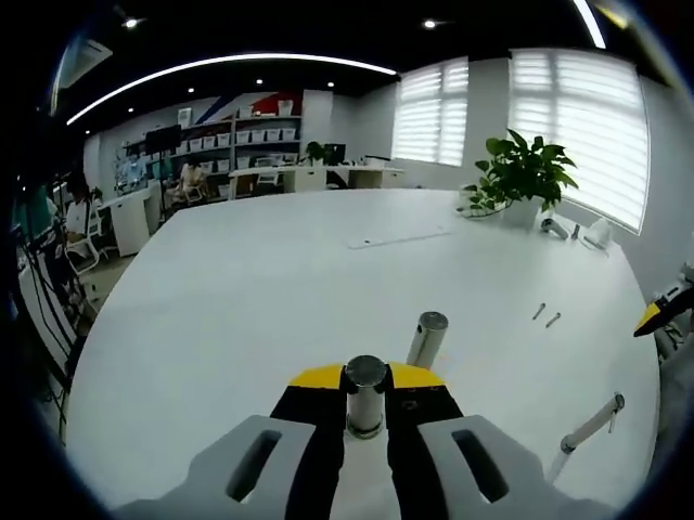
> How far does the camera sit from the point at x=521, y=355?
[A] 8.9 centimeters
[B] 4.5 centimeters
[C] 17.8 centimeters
[C]
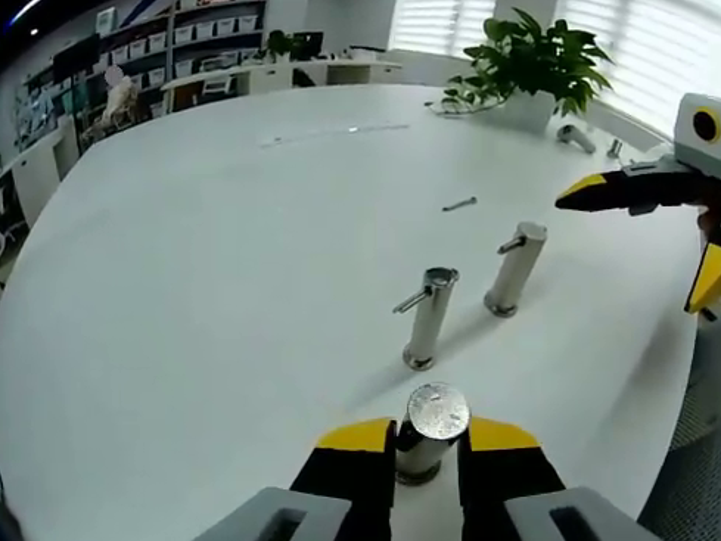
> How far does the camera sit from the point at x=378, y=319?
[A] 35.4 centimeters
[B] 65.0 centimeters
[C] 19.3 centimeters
[C]
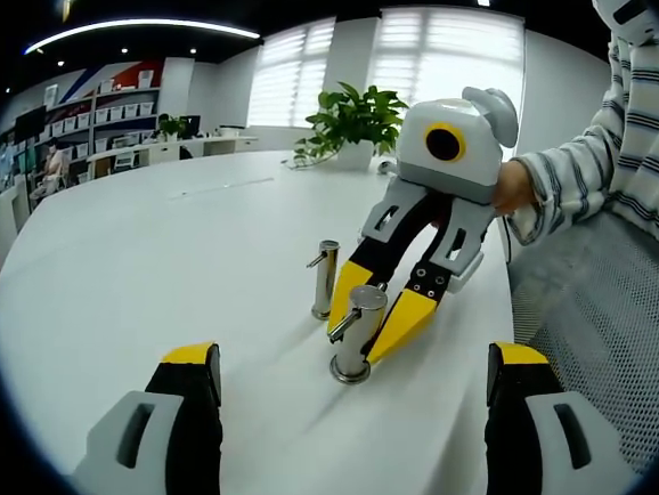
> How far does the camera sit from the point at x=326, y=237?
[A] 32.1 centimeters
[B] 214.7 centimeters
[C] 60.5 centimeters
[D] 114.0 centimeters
[A]
